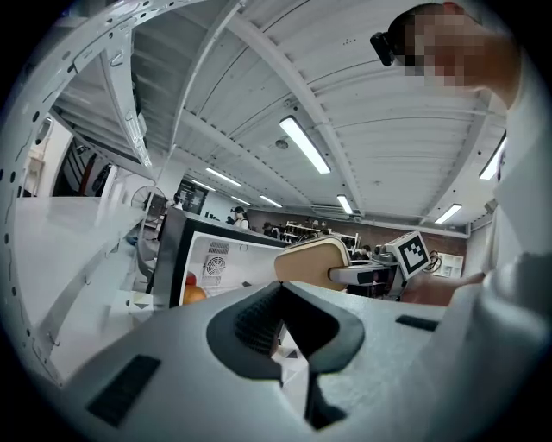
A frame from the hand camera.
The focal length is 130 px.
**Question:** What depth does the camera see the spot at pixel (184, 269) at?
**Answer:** ~22.5 centimetres

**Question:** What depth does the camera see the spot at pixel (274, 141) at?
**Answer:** ~225.5 centimetres

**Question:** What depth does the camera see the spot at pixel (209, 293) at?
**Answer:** ~45.8 centimetres

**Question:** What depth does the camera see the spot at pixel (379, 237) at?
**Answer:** ~371.6 centimetres

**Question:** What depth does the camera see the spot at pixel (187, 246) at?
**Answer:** ~22.9 centimetres

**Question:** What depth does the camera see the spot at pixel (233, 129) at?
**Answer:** ~214.7 centimetres

